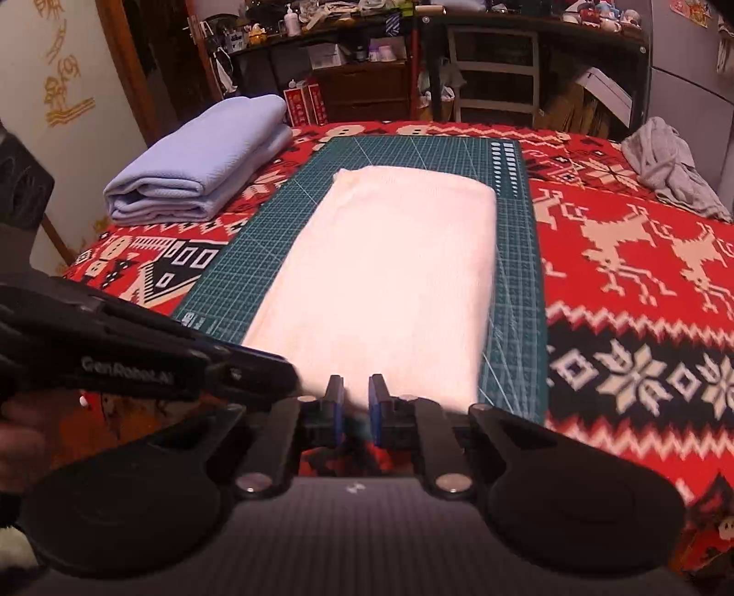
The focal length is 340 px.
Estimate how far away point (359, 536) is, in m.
0.04
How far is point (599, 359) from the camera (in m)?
0.18
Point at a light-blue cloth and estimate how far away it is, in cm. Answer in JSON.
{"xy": [184, 179], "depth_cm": 35.9}
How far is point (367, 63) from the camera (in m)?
1.36
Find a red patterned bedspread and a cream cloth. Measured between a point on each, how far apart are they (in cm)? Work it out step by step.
Red patterned bedspread: pixel (641, 274), depth ≈ 21.4 cm
Cream cloth: pixel (383, 284), depth ≈ 20.0 cm
Difference in the image plane ≈ 22.9 cm
Depth difference = 21.4 - 20.0 = 1.4 cm
Straight-line distance = √(difference in the image plane² + depth difference²) = √(22.9² + 1.4²) = 22.9 cm
